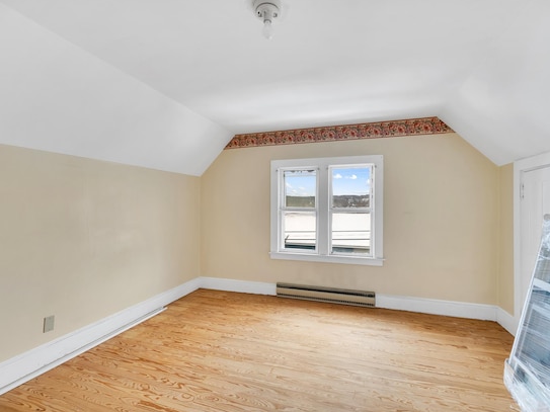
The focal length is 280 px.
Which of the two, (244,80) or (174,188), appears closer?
(244,80)

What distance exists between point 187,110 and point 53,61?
142 cm

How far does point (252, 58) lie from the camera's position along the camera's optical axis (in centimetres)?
212

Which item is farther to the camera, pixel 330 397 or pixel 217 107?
pixel 217 107

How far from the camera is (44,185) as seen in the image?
238cm

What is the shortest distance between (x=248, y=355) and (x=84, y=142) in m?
2.47

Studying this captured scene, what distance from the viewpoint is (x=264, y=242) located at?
425 centimetres

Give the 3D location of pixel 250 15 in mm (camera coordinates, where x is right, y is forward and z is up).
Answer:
(-144, 1656, 1117)

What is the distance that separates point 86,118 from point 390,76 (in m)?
2.62

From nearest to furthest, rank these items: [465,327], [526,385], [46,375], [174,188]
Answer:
1. [526,385]
2. [46,375]
3. [465,327]
4. [174,188]

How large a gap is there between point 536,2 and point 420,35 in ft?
1.80

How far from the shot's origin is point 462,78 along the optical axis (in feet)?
7.86

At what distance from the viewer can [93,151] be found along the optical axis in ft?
9.00

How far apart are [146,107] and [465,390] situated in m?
3.62

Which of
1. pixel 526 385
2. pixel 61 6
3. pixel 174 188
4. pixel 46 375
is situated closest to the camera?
pixel 61 6

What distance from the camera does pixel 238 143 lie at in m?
4.35

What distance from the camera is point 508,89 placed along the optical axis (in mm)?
2109

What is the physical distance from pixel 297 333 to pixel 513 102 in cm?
282

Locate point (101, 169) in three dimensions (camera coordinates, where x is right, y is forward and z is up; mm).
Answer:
(-1796, 2912, 377)

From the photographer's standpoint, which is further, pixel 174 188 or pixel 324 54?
pixel 174 188

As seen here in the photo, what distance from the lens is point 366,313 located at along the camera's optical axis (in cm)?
352

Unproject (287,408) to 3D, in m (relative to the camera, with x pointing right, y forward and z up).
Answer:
(0.08, 1.90, -1.38)

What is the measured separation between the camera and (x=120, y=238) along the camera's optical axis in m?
3.14
